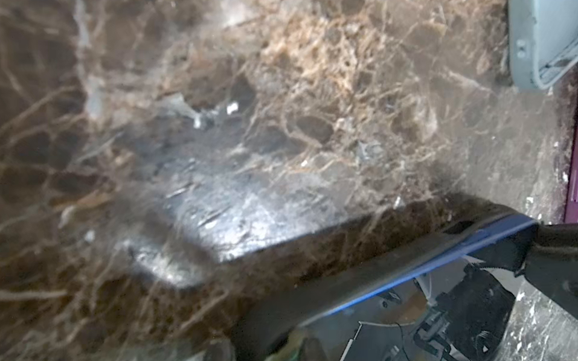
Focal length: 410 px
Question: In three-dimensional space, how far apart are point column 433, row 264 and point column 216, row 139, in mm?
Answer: ~82 mm

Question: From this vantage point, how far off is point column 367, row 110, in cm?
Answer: ~12.2 cm

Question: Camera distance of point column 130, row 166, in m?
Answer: ~0.082 m

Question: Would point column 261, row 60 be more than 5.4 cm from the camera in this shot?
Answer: Yes

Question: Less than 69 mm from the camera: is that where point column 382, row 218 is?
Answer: No

